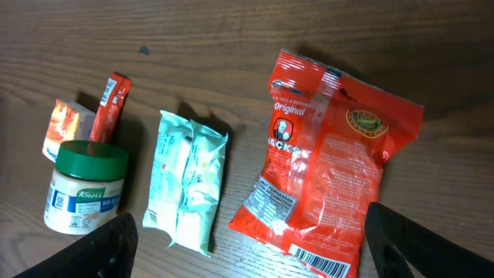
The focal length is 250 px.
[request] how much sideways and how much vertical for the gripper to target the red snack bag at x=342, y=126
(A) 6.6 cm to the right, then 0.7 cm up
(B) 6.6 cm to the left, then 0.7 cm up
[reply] A
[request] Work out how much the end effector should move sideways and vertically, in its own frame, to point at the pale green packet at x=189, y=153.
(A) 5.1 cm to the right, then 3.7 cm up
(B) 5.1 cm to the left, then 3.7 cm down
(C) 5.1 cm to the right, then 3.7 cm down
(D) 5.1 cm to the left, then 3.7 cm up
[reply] B
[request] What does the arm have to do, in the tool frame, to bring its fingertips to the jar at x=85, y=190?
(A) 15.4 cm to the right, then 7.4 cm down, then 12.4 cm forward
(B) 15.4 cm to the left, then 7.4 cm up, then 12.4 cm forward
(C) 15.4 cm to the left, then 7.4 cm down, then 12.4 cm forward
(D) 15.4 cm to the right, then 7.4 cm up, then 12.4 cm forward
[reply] C
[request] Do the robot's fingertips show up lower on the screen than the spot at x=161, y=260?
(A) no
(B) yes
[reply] A
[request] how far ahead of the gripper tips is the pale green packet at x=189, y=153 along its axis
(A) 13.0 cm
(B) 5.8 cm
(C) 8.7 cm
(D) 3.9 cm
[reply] A
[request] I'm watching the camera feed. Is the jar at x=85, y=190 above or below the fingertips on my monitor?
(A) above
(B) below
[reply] A
